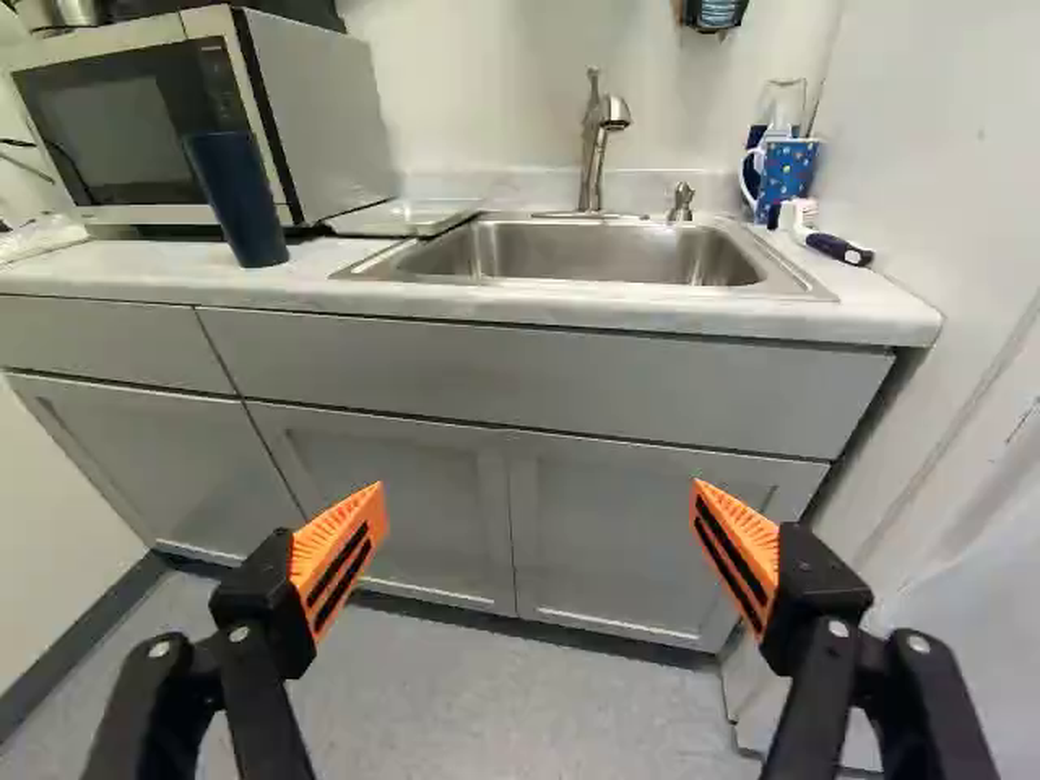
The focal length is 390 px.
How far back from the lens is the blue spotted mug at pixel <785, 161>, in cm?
Its depth is about 69.6 cm.
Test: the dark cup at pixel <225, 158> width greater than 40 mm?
yes
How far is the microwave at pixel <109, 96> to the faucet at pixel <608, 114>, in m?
Close to 0.805 m.
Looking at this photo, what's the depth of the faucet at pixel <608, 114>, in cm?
60.9 cm or so.
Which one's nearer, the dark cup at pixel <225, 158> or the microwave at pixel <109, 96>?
That's the dark cup.
